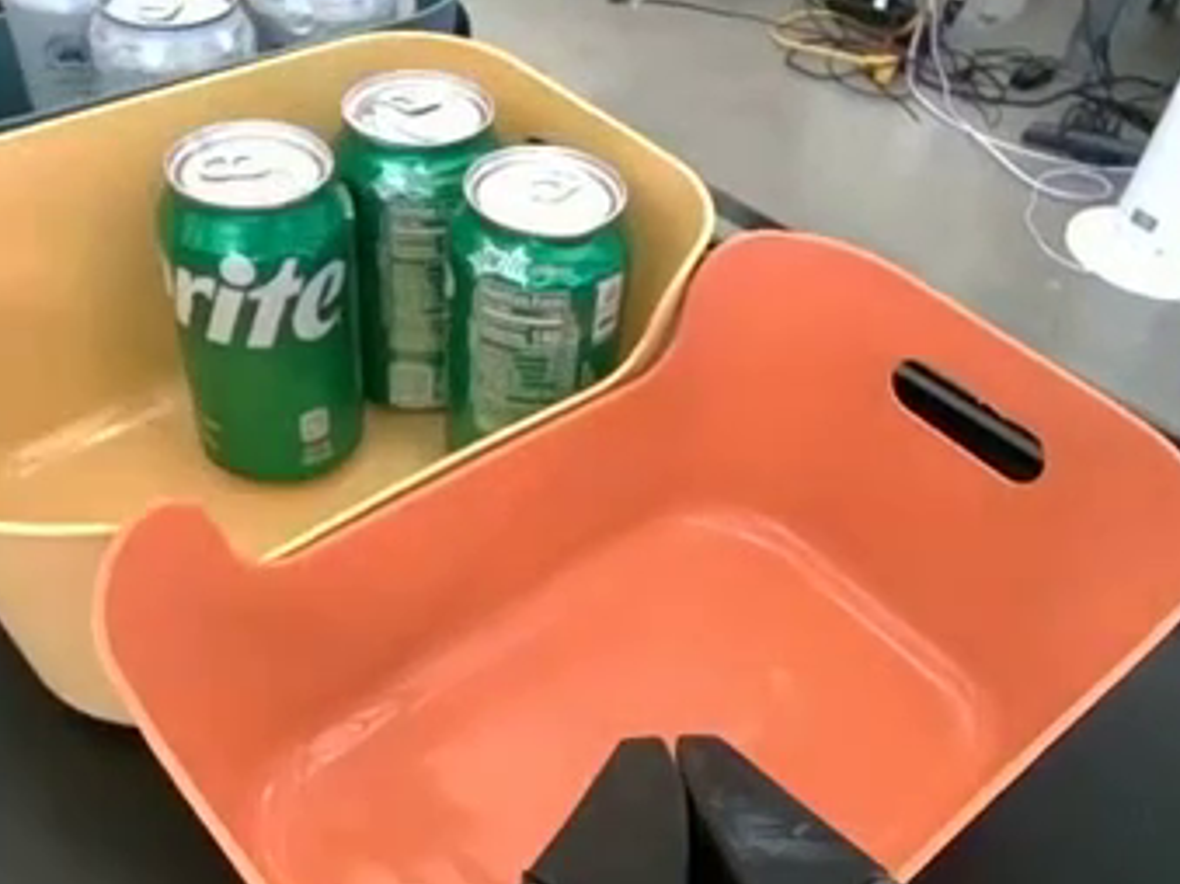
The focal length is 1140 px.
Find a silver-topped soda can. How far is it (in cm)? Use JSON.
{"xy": [168, 33], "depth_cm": 43.3}
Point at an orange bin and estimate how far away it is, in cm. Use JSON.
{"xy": [739, 558], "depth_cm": 43.5}
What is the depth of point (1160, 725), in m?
0.41
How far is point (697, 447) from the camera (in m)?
0.42
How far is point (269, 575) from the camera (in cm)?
31.8
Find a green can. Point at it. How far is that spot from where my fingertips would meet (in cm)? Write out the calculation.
Where the fingertips would meet: at (663, 790), depth ≈ 10.9 cm
Green can: at (252, 214), depth ≈ 35.5 cm
Forward = object depth - fingertip depth = 35.5 - 10.9 = 24.6 cm
Right of the fingertips ≈ -10.5 cm
Down from the fingertips ≈ -13.8 cm
Distance = √(forward² + right² + down²) = √(24.6² + (-10.5)² + (-13.8)²) = 30.1 cm
